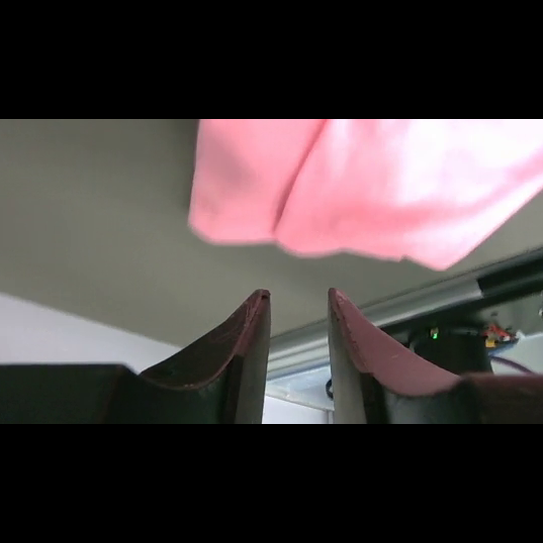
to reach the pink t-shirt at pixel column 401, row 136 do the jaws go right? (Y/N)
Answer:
Y
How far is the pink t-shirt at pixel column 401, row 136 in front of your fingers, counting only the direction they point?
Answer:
The gripper's remaining advance to be level with the pink t-shirt at pixel column 401, row 136 is 6.6 centimetres.
